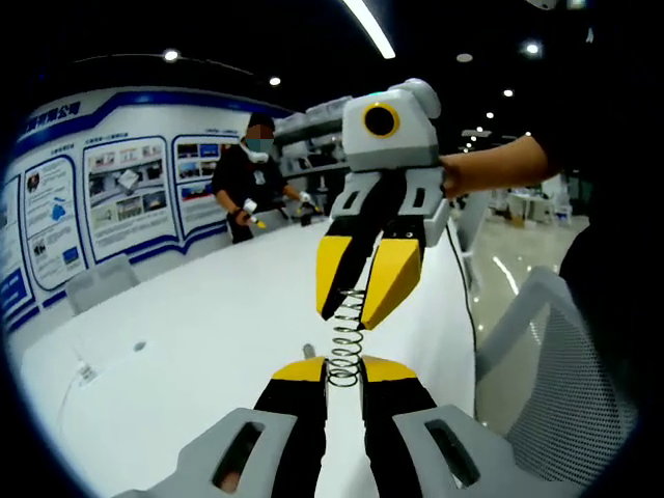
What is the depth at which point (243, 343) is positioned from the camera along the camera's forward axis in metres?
0.35

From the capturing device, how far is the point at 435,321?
0.37m

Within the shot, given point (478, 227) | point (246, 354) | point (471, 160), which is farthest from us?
point (478, 227)

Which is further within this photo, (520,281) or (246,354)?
(520,281)

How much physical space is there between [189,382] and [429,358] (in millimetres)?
379

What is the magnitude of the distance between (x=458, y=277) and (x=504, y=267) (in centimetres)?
246.4

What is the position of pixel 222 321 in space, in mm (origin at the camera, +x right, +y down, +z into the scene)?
(-262, 150, 429)

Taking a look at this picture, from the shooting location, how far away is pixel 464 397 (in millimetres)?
200

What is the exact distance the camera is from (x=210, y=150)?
1.97 meters

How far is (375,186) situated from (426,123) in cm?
6.6

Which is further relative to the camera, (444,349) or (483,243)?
(483,243)

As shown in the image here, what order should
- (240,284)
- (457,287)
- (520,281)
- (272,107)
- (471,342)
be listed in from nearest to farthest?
(471,342)
(457,287)
(240,284)
(520,281)
(272,107)

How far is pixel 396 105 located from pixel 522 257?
134.91 inches

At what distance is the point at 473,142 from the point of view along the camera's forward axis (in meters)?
4.39

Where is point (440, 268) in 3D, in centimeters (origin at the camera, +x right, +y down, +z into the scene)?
(29.7, 4.1, 59.9)

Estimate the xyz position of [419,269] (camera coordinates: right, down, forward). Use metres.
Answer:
(0.043, 0.008, 0.112)

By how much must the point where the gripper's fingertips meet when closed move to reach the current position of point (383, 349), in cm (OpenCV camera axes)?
(6.7, 9.3, 20.9)

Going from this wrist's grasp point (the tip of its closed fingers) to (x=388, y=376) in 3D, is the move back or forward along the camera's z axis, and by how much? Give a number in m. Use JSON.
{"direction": "back", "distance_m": 0.035}

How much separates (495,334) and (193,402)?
451 millimetres

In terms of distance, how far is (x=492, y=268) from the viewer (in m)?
2.26

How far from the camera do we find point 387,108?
0.13m

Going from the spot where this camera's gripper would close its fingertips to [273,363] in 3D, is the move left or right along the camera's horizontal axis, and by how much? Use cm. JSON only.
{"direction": "left", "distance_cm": 10.8}

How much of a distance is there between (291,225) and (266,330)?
1347 millimetres

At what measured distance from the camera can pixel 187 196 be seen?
1824 millimetres

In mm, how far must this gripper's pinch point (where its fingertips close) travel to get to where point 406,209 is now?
95

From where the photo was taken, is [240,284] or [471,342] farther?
[240,284]

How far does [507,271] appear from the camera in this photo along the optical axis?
6.912ft
